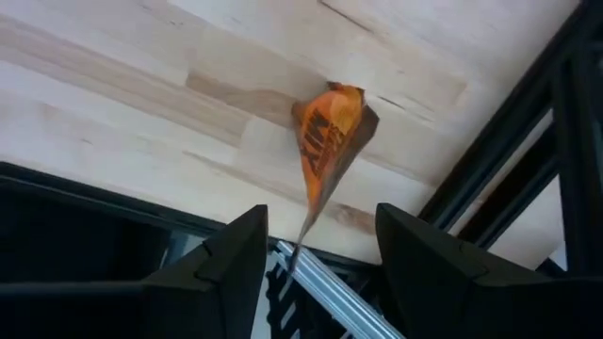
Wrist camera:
gripper tip distance to the black frame rail at column 514, row 115 (millimetres) ... 200
